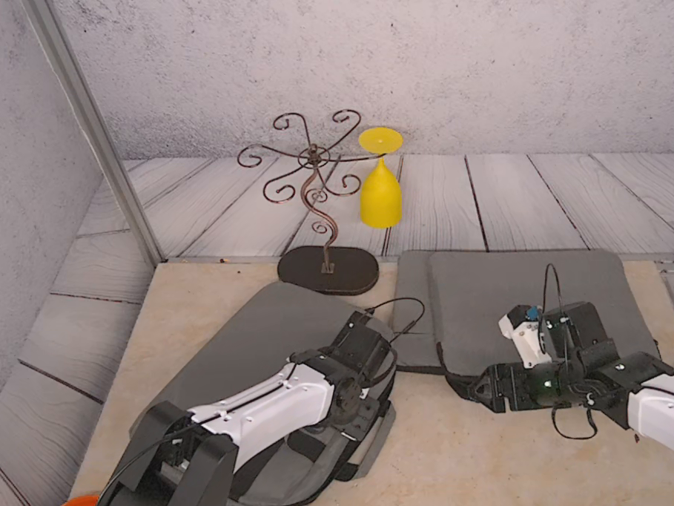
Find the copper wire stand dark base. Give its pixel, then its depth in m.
(325, 269), 1.191 m
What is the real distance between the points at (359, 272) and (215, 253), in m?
0.345
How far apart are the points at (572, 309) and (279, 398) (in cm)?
36.4
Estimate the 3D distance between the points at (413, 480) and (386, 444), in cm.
7.7
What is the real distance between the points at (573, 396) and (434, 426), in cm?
32.2
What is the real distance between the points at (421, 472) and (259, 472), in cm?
26.0
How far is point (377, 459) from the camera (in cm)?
93.4
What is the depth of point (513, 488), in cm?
90.5
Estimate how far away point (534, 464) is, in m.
0.932
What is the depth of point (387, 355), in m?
0.777
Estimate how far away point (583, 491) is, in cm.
89.8
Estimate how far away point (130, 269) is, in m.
1.180
